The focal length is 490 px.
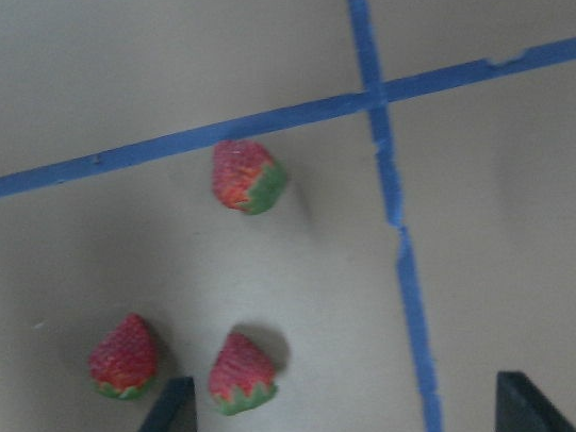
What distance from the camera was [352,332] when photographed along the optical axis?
0.797ft

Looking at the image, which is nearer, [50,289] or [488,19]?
[488,19]

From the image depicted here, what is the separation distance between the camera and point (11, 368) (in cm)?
26.1

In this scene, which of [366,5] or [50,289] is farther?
[50,289]

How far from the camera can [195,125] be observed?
0.239 metres

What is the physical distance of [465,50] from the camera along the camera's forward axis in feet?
0.735

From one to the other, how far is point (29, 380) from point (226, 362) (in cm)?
11.1

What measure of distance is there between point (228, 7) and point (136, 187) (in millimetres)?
97

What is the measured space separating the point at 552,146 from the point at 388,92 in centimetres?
8.0

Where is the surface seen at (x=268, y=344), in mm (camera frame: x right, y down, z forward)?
(-9, 64, 248)

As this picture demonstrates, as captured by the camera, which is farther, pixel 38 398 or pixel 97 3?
pixel 38 398

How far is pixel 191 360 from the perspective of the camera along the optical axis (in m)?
0.252

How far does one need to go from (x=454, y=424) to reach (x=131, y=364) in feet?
0.518

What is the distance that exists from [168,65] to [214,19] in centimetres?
3.1

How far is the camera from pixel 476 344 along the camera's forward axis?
23.8cm

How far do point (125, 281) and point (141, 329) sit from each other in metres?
0.026

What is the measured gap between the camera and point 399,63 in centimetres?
22.7

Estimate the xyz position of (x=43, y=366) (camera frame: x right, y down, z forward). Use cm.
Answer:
(-12.6, 7.8, 25.9)

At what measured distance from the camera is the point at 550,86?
8.76 inches

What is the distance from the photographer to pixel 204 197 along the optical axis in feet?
0.796

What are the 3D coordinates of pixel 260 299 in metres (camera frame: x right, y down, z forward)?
(-0.014, 0.041, 0.245)
